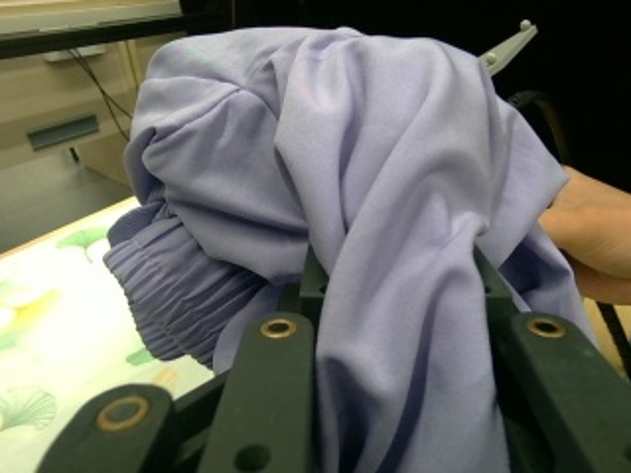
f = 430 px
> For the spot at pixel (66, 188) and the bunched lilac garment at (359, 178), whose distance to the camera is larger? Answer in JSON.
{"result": "spot at pixel (66, 188)"}
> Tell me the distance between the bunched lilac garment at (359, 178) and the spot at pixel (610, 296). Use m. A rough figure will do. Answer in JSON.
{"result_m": 0.25}
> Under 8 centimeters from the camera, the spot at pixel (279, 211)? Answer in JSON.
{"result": false}
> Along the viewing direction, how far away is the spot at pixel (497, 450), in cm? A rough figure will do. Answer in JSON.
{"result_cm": 6}
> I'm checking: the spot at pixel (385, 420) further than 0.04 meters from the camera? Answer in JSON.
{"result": true}
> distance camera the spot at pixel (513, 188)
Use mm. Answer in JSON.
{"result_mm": 108}
